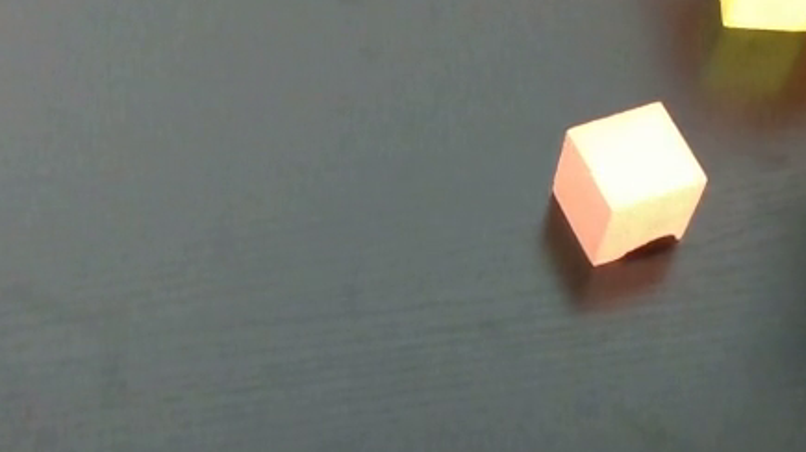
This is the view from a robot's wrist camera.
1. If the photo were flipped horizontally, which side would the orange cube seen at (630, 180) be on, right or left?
left
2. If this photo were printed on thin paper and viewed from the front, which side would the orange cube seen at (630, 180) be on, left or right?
right
